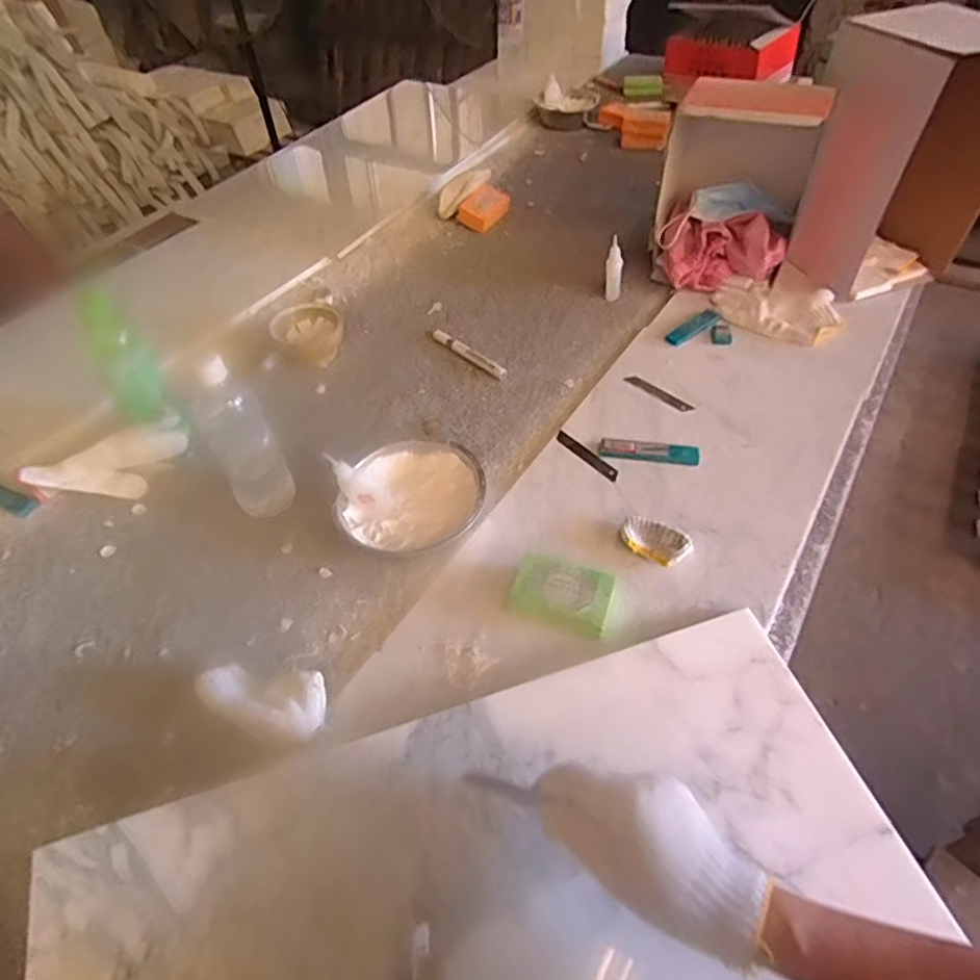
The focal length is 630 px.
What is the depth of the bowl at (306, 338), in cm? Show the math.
Opposite edges: (268, 331), (343, 331)
Real span ≈ 10.7 cm
Span in the image = 343 − 268 = 75 px
Distance = focal length × real span ÷ span in the image = 630 × 10.7 ÷ 75 = 89.9 cm
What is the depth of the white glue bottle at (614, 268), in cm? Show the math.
Opposite edges: (617, 235), (610, 302)
Real span ≈ 10.3 cm
Span in the image = √((617 − 610)² + (302 − 235)²) = 67 px
Distance = focal length × real span ÷ span in the image = 630 × 10.3 ÷ 67 = 96.9 cm
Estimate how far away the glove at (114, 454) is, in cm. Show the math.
Opposite edges: (18, 481), (179, 420)
Real span ≈ 20.2 cm
Span in the image = √((179 − 18)² + (481 − 420)²) = 172 px
Distance = focal length × real span ÷ span in the image = 630 × 20.2 ÷ 172 = 74.0 cm
